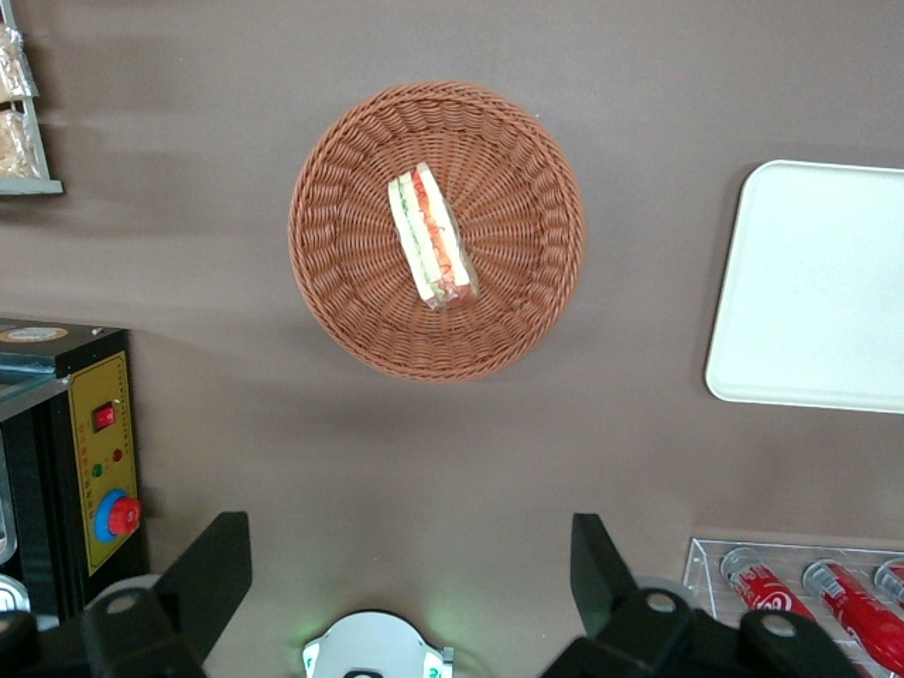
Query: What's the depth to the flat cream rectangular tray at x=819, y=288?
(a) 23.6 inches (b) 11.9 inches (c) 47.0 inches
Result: (a)
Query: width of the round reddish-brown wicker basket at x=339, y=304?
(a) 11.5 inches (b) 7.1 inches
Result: (a)
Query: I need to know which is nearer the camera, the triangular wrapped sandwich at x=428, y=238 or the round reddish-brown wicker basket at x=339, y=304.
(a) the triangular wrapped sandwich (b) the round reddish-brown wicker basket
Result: (a)
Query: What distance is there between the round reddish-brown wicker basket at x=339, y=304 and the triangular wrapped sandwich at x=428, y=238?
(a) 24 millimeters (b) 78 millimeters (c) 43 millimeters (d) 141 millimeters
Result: (d)
